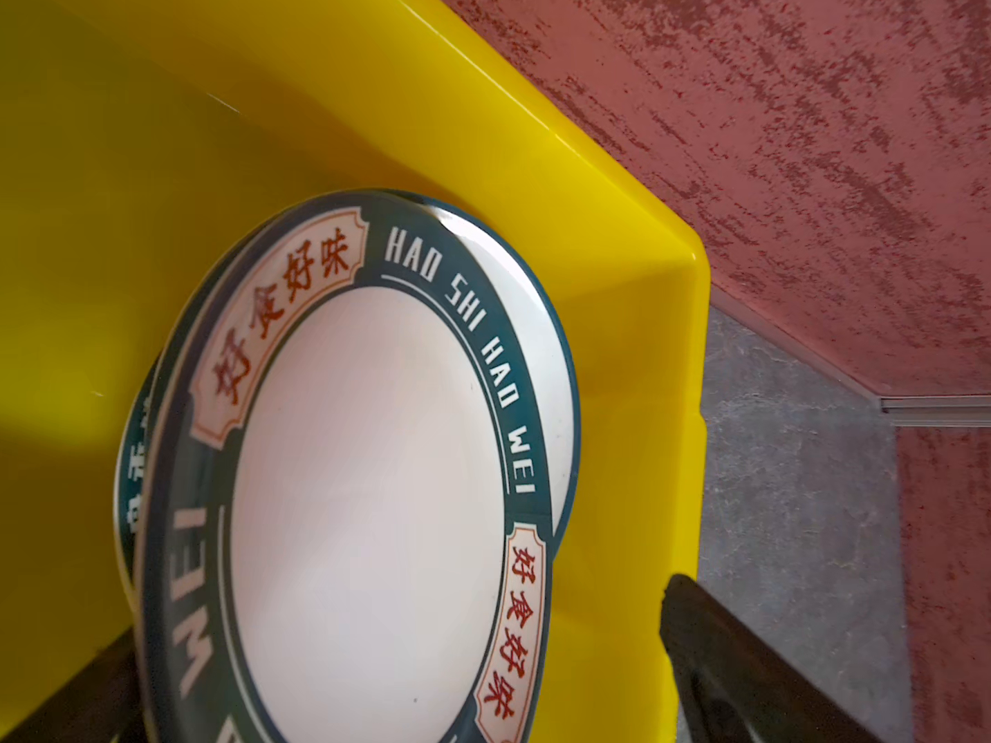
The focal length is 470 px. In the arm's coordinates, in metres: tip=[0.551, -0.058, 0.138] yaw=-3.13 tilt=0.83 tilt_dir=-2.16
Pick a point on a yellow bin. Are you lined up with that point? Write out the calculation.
Yellow bin: at (58, 104)
Where the gripper would land, going straight down: (339, 555)
Offset right in the picture ≈ -0.087 m
Offset up in the picture ≈ 0.141 m
Picture right, in the arm's axes = (cos(yaw), sin(yaw)) = (cos(-3.13), sin(-3.13)) = (-1.000, -0.012)
Picture up, in the arm's axes = (-sin(yaw), cos(yaw)) = (0.012, -1.000)
Move = offset right * picture right + offset up * picture up = -0.087 * (-1.000, -0.012) + 0.141 * (0.012, -1.000) = (0.089, -0.140) m
New position = tip + move = (0.551, -0.058) + (0.089, -0.140) = (0.640, -0.198) m
Length of the move = sqrt(0.089^2 + (-0.140)^2) = 0.166 m
Lined up (within 0.02 m)? 0.166 >= 0.02, so no
